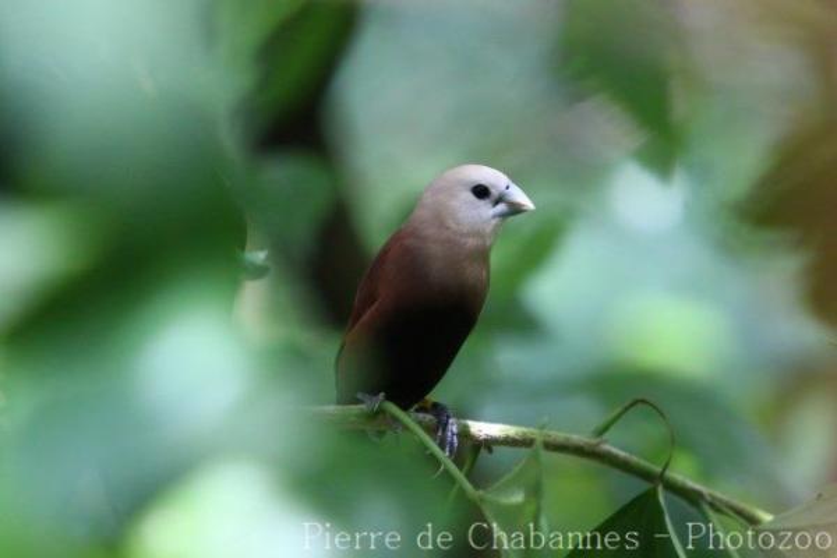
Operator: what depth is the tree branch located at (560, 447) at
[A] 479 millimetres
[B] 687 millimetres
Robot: [A] 479 millimetres
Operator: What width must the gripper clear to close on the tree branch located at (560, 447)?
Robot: 4 millimetres.
